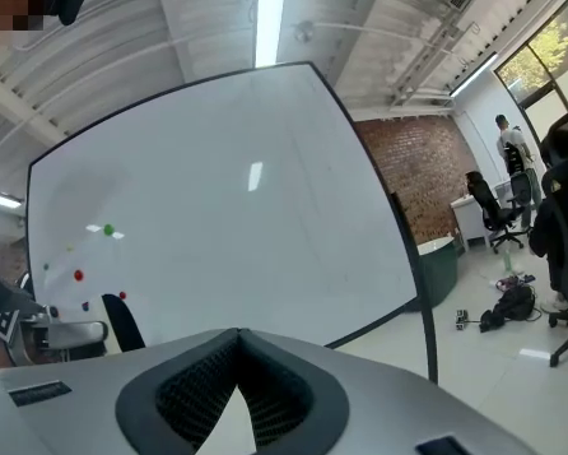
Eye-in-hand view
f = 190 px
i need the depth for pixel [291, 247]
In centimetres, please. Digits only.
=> 50
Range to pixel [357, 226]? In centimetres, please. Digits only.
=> 55
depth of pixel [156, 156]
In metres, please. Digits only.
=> 0.46
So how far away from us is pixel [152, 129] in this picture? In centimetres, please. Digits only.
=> 47
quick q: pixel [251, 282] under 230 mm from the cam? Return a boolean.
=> False
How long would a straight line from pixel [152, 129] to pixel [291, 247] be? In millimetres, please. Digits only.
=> 563
